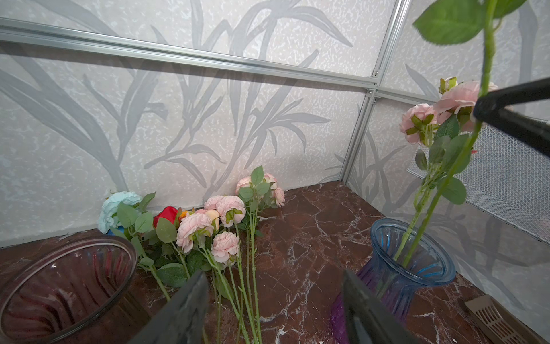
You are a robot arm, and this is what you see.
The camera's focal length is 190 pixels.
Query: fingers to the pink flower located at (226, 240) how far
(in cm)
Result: 35 centimetres
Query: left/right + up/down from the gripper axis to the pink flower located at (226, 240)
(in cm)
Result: left 10 centimetres, down 22 centimetres
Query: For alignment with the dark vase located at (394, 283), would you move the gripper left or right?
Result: right
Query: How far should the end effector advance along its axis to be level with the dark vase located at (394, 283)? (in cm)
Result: 10 centimetres
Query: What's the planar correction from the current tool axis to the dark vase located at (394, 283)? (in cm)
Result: right 16 centimetres, down 15 centimetres
